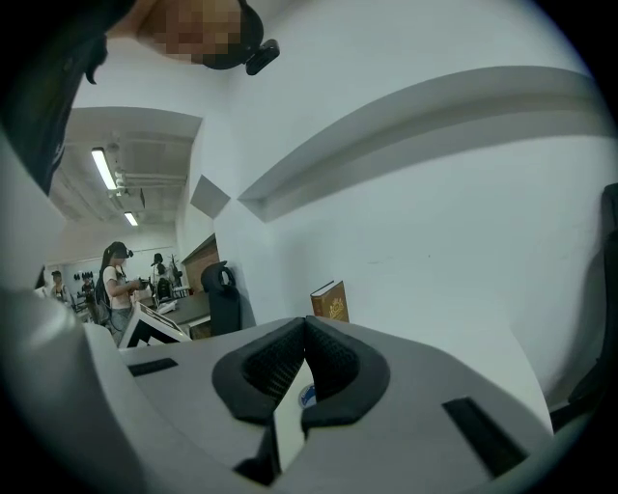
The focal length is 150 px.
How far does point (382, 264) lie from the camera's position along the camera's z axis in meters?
0.467

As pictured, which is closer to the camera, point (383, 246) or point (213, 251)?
point (383, 246)

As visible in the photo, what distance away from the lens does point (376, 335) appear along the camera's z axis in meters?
0.078

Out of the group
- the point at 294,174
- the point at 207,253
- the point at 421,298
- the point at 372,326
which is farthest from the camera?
the point at 207,253

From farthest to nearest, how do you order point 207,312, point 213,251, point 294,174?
point 213,251
point 207,312
point 294,174

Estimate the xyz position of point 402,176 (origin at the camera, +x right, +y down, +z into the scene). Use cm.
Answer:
(29.2, -21.6, 38.8)

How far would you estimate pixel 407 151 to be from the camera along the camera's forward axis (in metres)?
0.360

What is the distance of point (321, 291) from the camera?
0.493 m

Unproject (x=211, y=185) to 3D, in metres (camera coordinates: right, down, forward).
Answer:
(-0.513, -0.311, 0.656)

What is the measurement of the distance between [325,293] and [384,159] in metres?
0.492

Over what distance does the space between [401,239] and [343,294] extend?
0.983ft

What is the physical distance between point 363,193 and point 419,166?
202 mm

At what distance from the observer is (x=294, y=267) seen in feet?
2.414

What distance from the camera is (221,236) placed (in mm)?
856

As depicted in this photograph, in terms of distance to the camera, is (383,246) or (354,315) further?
(354,315)

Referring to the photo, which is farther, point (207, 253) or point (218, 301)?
point (207, 253)

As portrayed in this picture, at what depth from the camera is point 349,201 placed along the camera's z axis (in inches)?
20.17

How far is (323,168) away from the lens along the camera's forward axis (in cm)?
55.4

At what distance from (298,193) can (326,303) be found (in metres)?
0.486

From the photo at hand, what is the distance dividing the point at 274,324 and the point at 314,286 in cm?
59.0

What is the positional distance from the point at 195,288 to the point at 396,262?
4187mm

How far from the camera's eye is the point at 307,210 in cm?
63.6

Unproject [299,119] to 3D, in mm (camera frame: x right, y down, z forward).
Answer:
(-32, -427, 405)
